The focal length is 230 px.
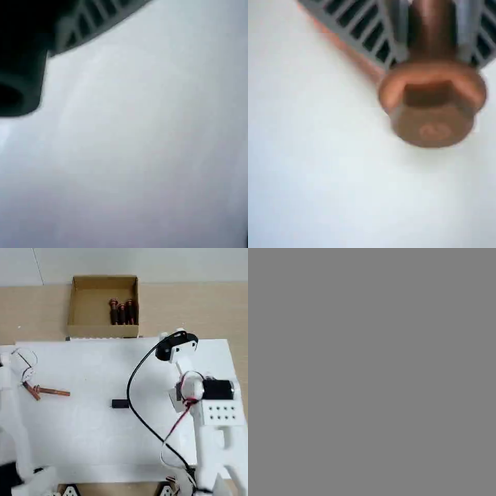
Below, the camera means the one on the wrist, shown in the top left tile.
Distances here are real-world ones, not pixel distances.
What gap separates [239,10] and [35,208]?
0.247 m

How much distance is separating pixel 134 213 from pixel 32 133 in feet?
0.383

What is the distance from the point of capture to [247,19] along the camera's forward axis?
19.7cm

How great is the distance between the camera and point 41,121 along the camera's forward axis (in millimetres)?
204

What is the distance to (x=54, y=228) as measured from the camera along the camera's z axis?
0.708 ft

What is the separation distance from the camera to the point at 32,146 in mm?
206

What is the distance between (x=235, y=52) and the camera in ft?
0.657

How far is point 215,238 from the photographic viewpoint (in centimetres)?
22.3

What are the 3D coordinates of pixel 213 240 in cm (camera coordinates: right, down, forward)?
(8.7, 11.3, 22.4)

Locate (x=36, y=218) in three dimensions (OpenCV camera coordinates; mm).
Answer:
(-79, 85, 214)

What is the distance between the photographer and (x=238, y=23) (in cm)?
19.7

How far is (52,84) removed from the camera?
200 millimetres

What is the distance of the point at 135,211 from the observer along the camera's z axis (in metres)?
0.217

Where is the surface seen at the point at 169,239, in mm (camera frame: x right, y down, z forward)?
(43, 111, 222)
